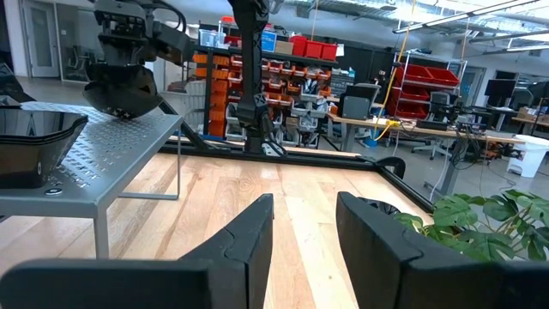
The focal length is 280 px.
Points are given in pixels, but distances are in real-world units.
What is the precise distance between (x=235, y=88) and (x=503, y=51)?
4421 millimetres

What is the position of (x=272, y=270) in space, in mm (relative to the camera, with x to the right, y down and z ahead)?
(-4, 150, 363)

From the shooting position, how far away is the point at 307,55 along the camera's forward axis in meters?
2.247

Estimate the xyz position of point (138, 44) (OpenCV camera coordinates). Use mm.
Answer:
(-184, -150, 370)

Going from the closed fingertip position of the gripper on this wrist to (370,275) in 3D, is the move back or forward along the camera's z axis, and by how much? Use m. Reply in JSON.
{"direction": "back", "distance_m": 0.033}

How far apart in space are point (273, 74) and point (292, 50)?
0.242 metres

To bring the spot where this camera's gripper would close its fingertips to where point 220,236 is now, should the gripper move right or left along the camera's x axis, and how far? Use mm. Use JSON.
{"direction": "left", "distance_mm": 24}

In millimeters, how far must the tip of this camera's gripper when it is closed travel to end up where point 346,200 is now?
19

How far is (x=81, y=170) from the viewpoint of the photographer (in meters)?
0.216

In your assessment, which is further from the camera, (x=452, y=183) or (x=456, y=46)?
(x=456, y=46)

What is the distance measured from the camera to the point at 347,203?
9.3 cm

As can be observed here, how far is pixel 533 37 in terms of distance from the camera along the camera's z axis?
166.69 inches

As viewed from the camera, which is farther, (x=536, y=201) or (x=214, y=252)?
(x=536, y=201)

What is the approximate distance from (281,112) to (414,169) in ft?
6.576

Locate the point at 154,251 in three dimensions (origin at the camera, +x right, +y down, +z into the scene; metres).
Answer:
(-0.161, 0.127, 0.368)

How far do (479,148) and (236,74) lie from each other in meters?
2.424

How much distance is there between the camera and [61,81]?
4469mm

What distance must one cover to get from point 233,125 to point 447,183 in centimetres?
215.3

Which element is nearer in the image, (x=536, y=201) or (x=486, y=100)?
(x=536, y=201)

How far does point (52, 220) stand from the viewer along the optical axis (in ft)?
1.330

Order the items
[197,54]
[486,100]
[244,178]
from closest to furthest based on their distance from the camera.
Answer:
[244,178] → [197,54] → [486,100]

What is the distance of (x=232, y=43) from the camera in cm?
259.9

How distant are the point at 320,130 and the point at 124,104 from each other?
2.153 meters

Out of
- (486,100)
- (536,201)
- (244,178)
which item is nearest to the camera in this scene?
(536,201)

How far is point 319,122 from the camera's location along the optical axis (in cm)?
241.7

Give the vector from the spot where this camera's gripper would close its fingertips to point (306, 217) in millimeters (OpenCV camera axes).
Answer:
(46, 93, 399)

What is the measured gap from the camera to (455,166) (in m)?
2.650
